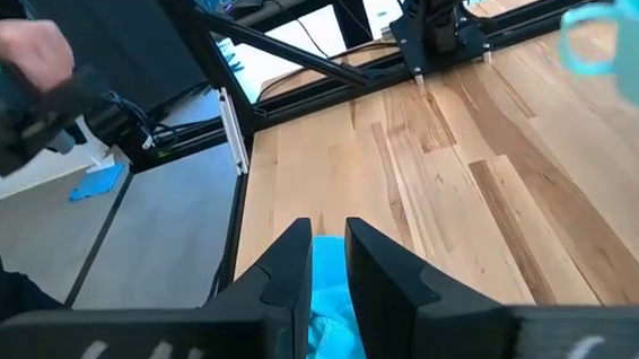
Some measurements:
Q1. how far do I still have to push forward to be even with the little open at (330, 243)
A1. Still 280 mm.

